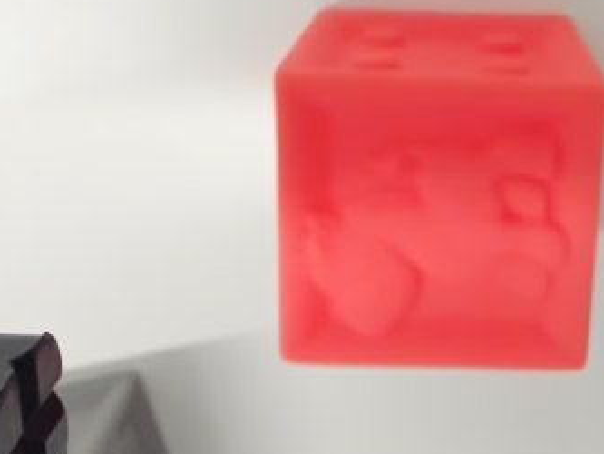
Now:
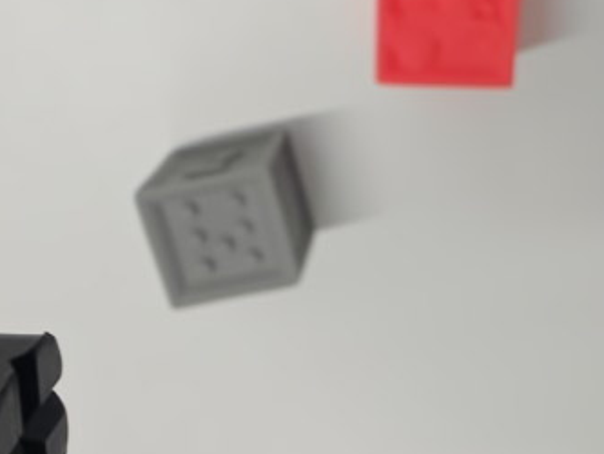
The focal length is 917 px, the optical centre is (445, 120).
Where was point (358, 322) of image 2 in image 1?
out of view
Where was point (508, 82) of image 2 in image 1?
[579, 361]
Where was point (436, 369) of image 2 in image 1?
out of view
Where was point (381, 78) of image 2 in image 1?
[296, 354]
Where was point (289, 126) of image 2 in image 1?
[143, 368]
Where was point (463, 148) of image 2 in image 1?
[473, 402]
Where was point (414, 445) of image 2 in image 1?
out of view
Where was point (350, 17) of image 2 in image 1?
[252, 169]
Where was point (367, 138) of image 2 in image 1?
[291, 388]
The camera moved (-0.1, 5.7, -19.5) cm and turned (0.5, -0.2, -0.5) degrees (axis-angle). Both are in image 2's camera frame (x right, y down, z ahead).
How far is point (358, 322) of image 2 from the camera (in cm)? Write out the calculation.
Match in image 1: out of view, so can't triangulate
Estimated depth ≈ 44.1 cm
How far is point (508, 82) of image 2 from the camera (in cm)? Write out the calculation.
Match in image 1: (579, 361)
Lens distortion: small
Corrected for the turn = (579, 361) rotated by (-0.5, 0.2, 0.5) degrees = (580, 371)
Disparity in y = 371 − 82 = 289 px
Pixels from centre = 371 − 120 = 251 px
Depth = (focal length × move down − pixels from centre × move ahead) / disparity = (917 × 5.7 − 251 × (-19.5)) / 289 = (5226.9 − (-4894.5)) / 289 = 10121.4 / 289 = 35.0 cm
